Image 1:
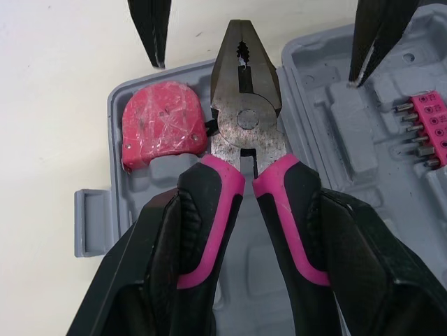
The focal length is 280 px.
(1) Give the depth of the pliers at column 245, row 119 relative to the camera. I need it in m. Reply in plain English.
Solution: Close to 0.105 m.
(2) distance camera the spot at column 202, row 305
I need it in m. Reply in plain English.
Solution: Roughly 0.080 m.
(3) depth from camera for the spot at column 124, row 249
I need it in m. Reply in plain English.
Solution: I'd estimate 0.064 m.
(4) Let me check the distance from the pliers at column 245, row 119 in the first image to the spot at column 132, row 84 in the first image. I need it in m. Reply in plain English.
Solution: approx 0.128 m
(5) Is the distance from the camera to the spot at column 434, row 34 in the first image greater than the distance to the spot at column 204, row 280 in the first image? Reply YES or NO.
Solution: YES
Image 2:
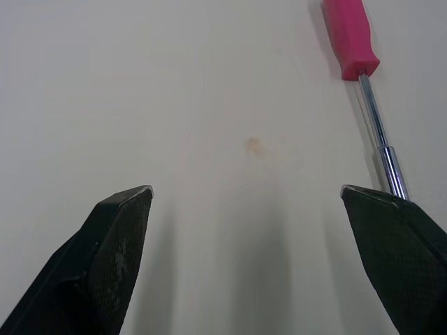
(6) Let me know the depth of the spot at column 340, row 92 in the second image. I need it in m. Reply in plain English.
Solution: Around 0.176 m.
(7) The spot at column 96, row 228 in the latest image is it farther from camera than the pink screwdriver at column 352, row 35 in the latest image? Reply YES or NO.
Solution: NO
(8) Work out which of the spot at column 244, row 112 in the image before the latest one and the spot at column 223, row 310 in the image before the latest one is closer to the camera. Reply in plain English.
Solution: The spot at column 244, row 112 in the image before the latest one.
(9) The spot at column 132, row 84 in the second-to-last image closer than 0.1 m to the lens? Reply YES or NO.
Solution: NO
